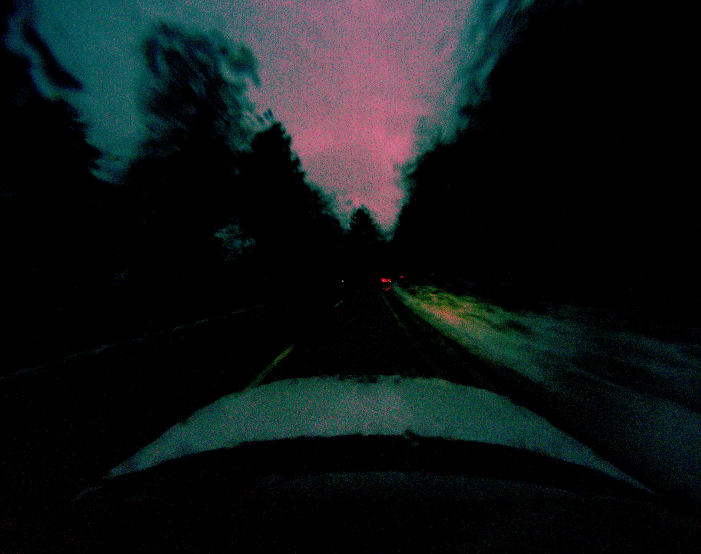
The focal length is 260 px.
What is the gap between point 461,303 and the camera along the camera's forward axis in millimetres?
9784

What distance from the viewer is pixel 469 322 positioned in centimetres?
801

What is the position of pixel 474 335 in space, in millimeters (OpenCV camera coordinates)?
(3180, 1597, 7015)

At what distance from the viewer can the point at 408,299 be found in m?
17.4

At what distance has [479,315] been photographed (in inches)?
307

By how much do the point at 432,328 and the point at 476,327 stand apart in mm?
1260

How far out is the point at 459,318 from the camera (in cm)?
887

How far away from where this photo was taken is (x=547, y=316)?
5.53m

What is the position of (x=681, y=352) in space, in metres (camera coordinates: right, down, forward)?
(3.92, 0.91, 3.15)

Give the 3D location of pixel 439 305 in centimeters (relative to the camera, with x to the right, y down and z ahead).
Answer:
(366, 129, 1146)

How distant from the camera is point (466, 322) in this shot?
8123mm

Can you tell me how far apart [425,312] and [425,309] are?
94cm

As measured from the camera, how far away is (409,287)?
2402cm

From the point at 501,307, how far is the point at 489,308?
0.53 meters

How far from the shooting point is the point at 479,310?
8.17m

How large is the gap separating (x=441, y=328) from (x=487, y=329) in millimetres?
1209
